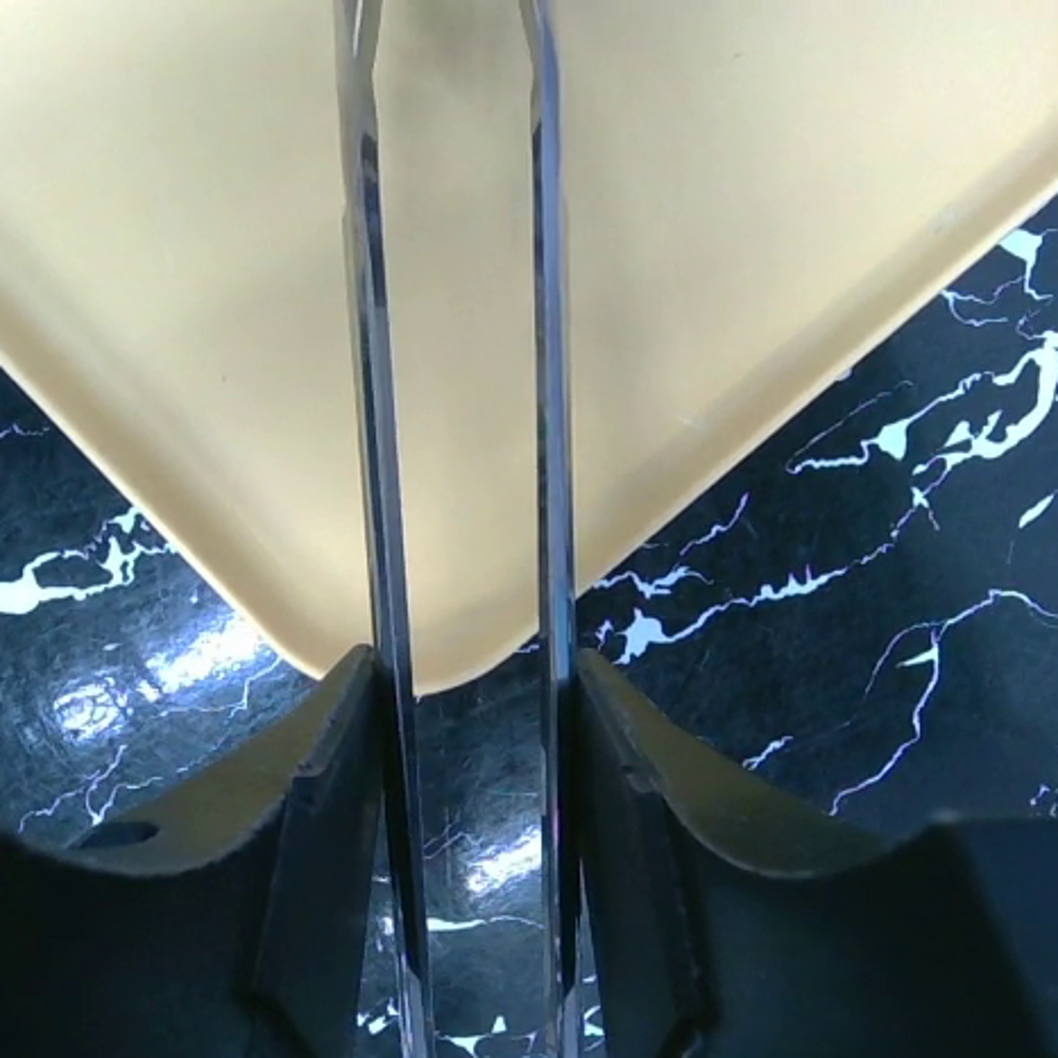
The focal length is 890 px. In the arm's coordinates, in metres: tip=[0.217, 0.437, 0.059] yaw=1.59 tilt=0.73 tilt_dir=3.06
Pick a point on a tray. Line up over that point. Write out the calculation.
Tray: at (105, 175)
Where the gripper would land: (459, 618)
Gap right in the image ~ -0.067 m
Gap up in the image ~ 0.089 m
Image right, in the arm's axes = (cos(yaw), sin(yaw)) = (cos(1.59), sin(1.59)) = (-0.019, 1.000)
Image up, in the arm's axes = (-sin(yaw), cos(yaw)) = (-1.000, -0.019)
Move = gap right * image right + gap up * image up = -0.067 * (-0.019, 1.000) + 0.089 * (-1.000, -0.019) = (-0.088, -0.069) m
Goal = tip + move = (0.217, 0.437) + (-0.088, -0.069) = (0.129, 0.368) m
Distance to move = sqrt((-0.088)**2 + (-0.069)**2) = 0.112 m
Lined up before the move (within 0.02 m)? 0.112 >= 0.02, so no
